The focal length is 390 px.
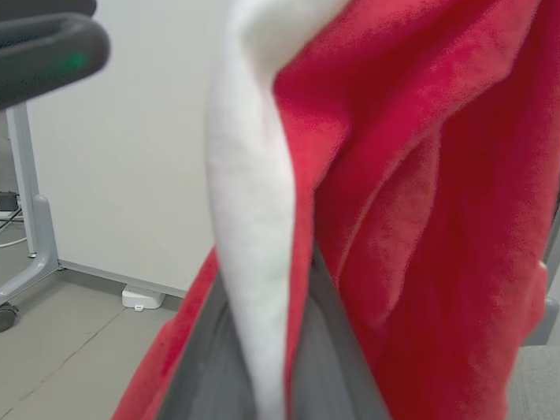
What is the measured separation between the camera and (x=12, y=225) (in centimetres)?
121.0

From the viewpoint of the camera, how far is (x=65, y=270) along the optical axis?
1025 mm

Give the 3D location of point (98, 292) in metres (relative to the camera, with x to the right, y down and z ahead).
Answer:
(-0.448, 0.203, 0.950)

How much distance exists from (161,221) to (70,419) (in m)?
0.378

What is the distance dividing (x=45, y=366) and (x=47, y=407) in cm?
10.0

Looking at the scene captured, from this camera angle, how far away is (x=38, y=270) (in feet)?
2.917

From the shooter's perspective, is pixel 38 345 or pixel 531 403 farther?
pixel 38 345

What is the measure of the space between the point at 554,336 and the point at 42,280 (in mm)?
1064

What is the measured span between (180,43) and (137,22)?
3.53 inches

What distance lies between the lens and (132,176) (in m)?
0.780

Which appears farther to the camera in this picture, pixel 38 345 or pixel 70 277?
pixel 70 277

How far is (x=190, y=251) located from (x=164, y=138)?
242 millimetres

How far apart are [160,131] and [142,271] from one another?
13.23 inches

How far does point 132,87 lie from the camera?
70.3 cm

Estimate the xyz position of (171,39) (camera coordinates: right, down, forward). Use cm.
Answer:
(-18.9, -29.6, 64.7)

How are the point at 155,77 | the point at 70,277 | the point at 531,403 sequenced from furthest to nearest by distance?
the point at 70,277
the point at 155,77
the point at 531,403

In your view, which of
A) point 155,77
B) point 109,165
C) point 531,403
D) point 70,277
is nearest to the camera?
point 531,403

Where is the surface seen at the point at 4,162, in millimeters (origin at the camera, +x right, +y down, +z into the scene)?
(-1341, -229, 1817)

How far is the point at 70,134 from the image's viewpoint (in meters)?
0.784

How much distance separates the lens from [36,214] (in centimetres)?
87.4

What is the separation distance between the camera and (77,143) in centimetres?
78.9

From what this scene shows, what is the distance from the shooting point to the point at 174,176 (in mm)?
752
